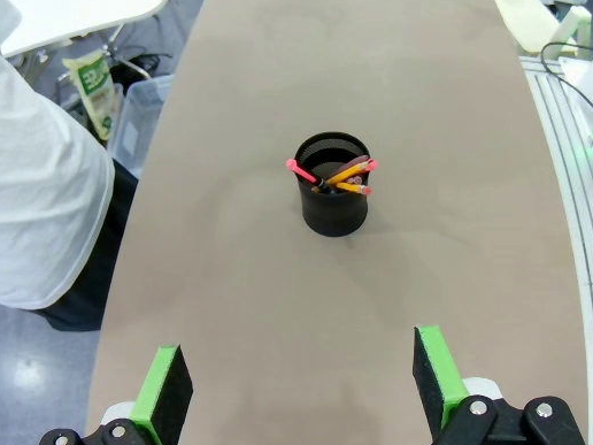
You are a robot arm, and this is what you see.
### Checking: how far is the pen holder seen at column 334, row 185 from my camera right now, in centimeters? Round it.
43cm or so.

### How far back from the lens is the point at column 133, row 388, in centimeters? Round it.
I'd estimate 45cm.

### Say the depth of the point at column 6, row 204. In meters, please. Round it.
Somewhere near 0.49m.

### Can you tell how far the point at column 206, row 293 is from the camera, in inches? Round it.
Somewhere near 19in.

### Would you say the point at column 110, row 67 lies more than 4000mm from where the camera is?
No

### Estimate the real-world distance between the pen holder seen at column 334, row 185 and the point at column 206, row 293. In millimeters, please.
Estimated: 203mm.

